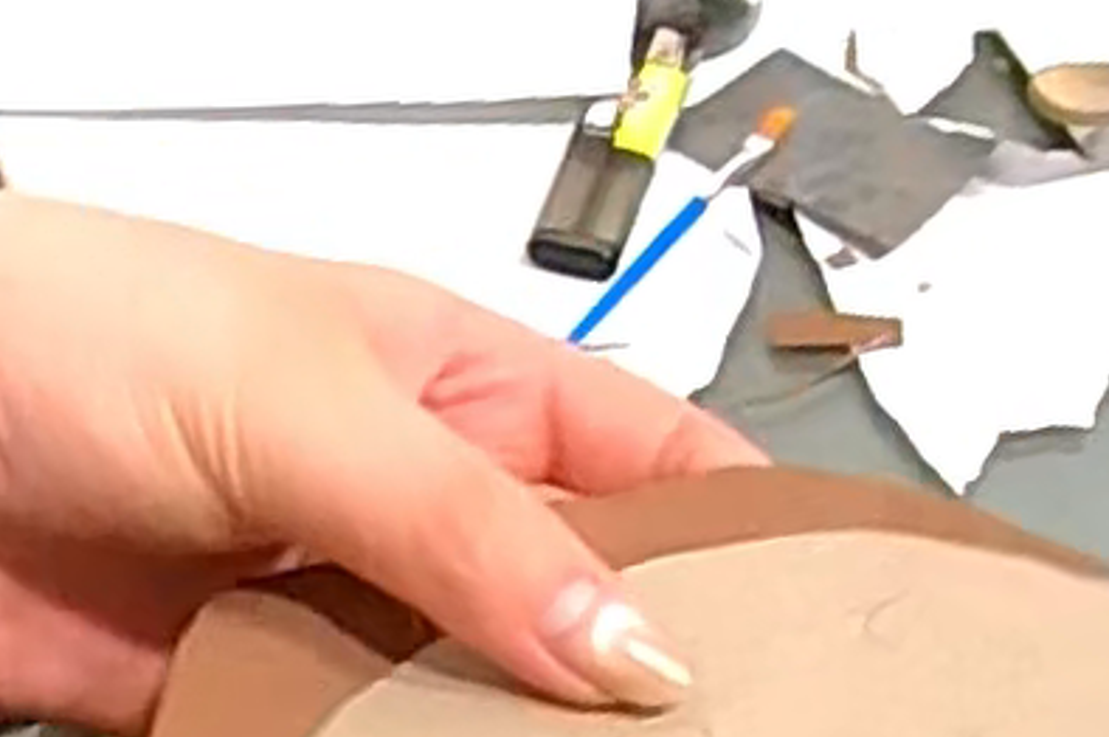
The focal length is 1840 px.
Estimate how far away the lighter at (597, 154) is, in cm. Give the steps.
Endpoints: (664, 25), (562, 277)
Physical size ≈ 6.7 cm
Apparent size = √((664 - 562)² + (277 - 25)²) = 272 px
Distance from the camera = focal length · physical size / apparent size = 1840 · 6.7 / 272 = 45.3 cm
